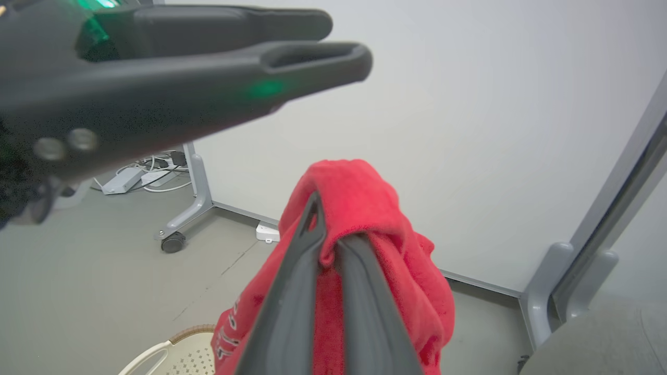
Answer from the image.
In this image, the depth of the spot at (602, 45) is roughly 0.346 m.
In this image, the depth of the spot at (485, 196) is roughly 0.510 m.
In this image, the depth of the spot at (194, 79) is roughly 0.060 m.
